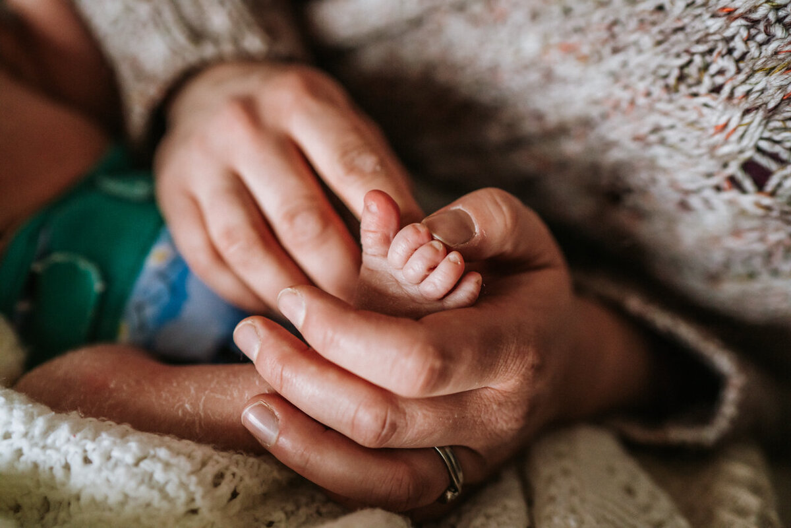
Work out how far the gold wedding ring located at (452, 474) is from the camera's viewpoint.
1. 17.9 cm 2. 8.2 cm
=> 1.
